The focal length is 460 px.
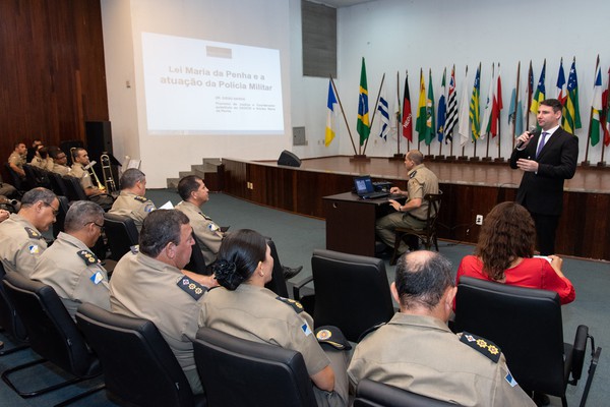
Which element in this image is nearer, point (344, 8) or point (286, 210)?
point (286, 210)

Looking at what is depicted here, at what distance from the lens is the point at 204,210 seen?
7406 millimetres

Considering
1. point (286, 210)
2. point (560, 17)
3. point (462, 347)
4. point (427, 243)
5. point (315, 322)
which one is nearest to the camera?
point (462, 347)

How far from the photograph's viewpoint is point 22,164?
311 inches

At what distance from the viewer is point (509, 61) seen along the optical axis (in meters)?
9.56

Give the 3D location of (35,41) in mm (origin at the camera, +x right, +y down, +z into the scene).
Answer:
(-5183, -3114, 8906)

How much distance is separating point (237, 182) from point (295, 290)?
6136mm

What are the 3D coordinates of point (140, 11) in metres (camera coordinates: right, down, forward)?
(-3.06, -3.57, 8.65)

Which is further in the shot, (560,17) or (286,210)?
(560,17)

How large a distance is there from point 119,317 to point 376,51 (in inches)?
443

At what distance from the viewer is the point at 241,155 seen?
1020 centimetres

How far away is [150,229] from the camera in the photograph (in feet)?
6.32

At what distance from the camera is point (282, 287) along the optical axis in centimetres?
254

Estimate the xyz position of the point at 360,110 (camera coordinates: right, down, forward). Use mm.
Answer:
(1350, -2266, 11297)

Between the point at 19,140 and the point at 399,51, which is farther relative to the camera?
the point at 399,51

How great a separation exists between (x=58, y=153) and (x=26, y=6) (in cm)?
361

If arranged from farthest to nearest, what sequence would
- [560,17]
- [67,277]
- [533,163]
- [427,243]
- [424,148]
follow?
[424,148]
[560,17]
[427,243]
[533,163]
[67,277]

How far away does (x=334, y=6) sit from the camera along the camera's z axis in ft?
39.8

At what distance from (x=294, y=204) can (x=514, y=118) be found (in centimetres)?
516

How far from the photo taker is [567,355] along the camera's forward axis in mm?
1951

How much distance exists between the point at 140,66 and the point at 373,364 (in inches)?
343

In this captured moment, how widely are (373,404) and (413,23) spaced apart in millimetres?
11256

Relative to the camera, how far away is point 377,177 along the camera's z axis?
563cm
